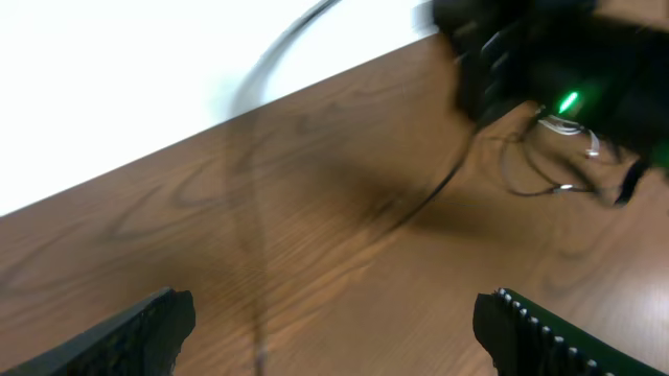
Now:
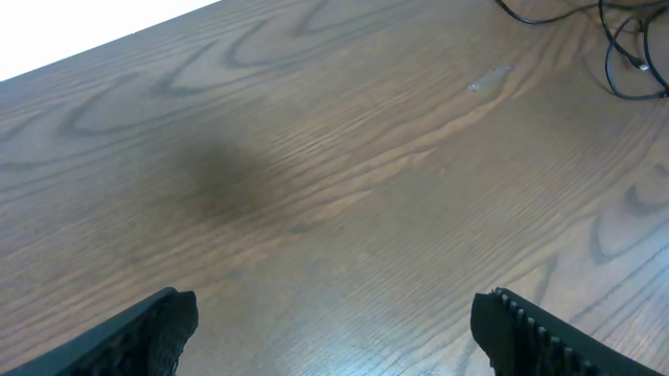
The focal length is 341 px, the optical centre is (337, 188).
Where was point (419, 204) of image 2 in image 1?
[364, 319]
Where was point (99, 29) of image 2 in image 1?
[46, 185]
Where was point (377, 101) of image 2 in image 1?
[316, 225]
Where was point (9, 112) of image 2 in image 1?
out of view
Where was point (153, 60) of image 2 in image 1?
[99, 208]
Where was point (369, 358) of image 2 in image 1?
out of view
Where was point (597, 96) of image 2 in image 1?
[499, 198]
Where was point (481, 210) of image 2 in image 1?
[421, 316]
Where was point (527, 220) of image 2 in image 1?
[463, 320]
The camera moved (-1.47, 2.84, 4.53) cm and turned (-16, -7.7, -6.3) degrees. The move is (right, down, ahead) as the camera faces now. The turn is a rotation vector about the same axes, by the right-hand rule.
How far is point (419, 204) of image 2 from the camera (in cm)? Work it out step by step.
Same point in image 1: (364, 319)
Lens distortion: small
Corrected for the turn = (364, 319) rotated by (16, 7.7, 6.3) degrees = (399, 224)
Shift in x = 399 - 419 = -20 px
Pixels from centre = 399 - 337 = 62 px
Depth = (focal length × move right - pixels from centre × move ahead) / shift = (341 × (-1.47) - 62 × 4.53) / (-20) = (-501.27 - 280.86) / (-20) = -782.13 / (-20) = 39.1 cm
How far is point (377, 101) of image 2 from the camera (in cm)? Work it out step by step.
Same point in image 1: (316, 225)
Lens distortion: small
Corrected for the turn = (316, 225) rotated by (16, 7.7, 6.3) degrees = (363, 129)
Shift in y = 129 - 101 = 28 px
Pixels from centre = 129 - 188 = -59 px
Depth = (focal length × move down - pixels from centre × move ahead) / shift = (341 × 2.84 - (-59) × 4.53) / 28 = (968.44 - (-267.27)) / 28 = 1235.71 / 28 = 44.1 cm
